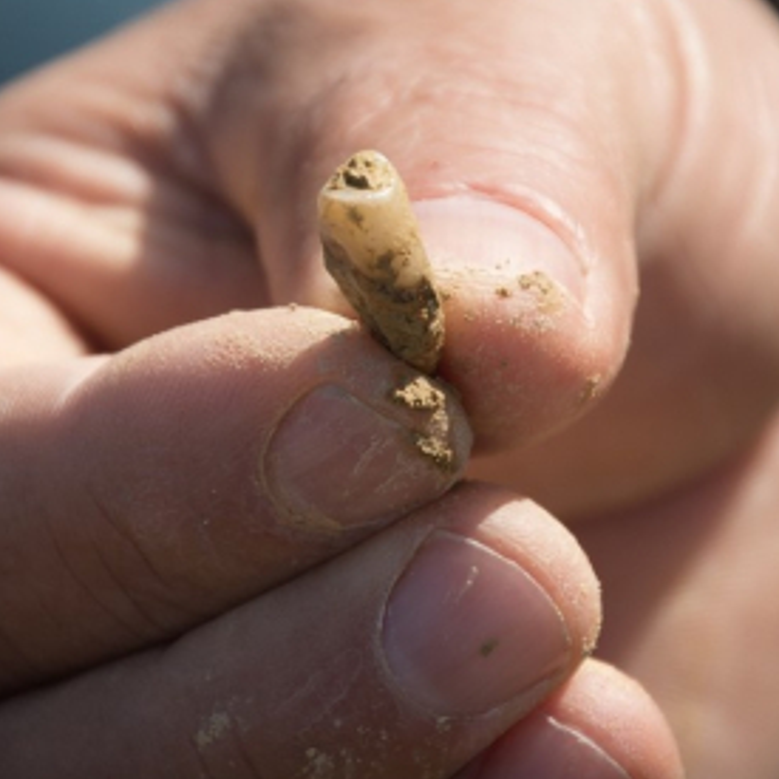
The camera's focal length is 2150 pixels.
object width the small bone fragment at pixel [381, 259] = 6 mm.
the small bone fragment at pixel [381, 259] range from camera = 133 mm.
